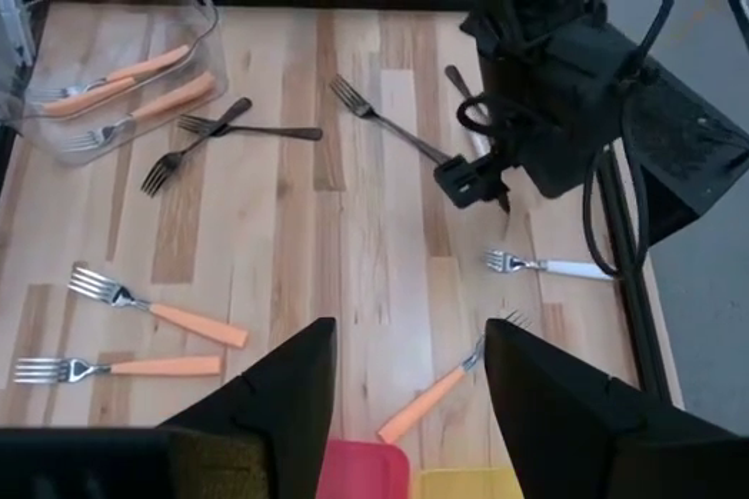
**Question:** What is the current distance between the fingertips and the yellow tray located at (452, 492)? Tell me briefly.
**Answer:** Looks like 40.9 cm.

